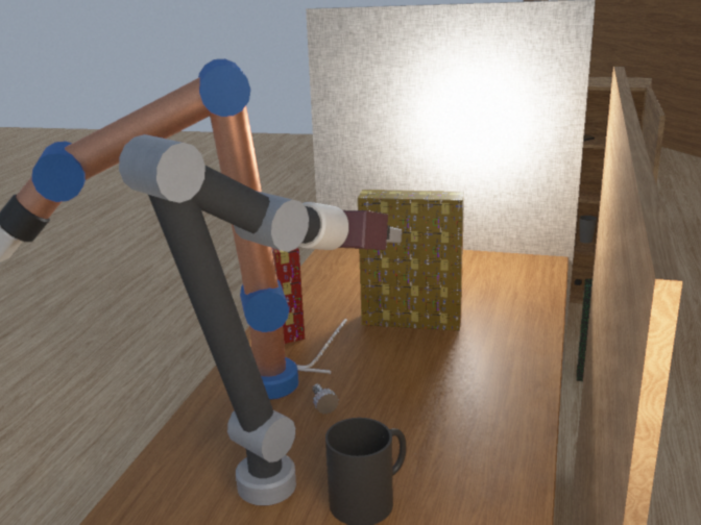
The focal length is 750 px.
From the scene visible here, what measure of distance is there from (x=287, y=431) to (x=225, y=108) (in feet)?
1.51

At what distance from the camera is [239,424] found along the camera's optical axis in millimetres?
1005

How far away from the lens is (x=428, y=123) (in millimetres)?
1755

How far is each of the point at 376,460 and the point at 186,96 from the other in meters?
0.57

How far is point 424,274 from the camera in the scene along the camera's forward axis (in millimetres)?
1435

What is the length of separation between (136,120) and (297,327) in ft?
1.75

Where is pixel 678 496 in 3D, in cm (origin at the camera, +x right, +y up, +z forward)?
(83.9, -60.0, 197.3)

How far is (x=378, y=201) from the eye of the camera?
4.577ft

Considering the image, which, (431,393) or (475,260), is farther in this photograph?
(475,260)

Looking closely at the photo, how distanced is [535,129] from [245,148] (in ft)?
2.69

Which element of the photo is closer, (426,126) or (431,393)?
(431,393)

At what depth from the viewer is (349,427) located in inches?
40.20

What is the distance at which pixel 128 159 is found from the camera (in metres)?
0.78

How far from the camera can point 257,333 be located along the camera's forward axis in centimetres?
123.7

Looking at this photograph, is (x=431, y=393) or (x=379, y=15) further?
(x=379, y=15)

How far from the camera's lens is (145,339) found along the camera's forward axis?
2850 mm

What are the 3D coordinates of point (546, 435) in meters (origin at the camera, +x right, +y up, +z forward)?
(0.295, -0.262, 1.152)
